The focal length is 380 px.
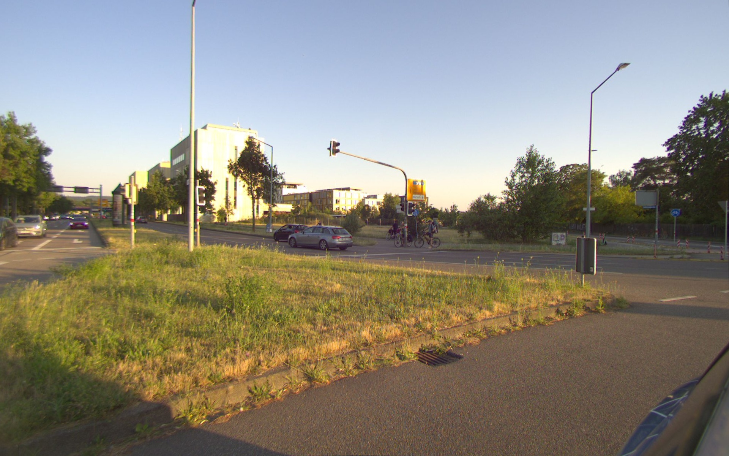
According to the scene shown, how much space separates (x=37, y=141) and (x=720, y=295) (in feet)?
208

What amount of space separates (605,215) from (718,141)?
67.2 feet

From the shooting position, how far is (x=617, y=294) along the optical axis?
7421mm

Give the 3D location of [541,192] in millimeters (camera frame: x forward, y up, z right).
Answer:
(30592, 2448, 14770)

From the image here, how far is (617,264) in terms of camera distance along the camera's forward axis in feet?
50.8

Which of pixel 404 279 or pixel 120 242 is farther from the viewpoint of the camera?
pixel 120 242

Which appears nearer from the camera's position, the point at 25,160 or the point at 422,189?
the point at 422,189

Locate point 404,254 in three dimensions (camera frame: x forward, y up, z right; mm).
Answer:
(18848, -1505, 2254)

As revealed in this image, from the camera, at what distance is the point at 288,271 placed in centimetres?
930

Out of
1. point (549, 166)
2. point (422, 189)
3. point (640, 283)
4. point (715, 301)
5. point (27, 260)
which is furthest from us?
point (549, 166)

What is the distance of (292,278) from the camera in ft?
27.5

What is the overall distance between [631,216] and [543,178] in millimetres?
46986

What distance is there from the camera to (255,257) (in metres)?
12.3

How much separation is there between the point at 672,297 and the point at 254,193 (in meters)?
39.5

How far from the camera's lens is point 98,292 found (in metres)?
6.55

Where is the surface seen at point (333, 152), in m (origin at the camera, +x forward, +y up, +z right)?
(21.64, 3.95, -1.50)

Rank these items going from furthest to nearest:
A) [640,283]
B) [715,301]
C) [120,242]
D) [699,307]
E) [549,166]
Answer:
[549,166], [120,242], [640,283], [715,301], [699,307]

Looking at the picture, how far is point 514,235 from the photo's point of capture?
106 feet

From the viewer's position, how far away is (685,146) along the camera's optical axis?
57556 mm

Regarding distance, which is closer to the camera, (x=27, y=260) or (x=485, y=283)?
(x=485, y=283)

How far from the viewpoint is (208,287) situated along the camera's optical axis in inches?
275

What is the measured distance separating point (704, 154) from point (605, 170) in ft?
80.2

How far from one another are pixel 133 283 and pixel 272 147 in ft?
120
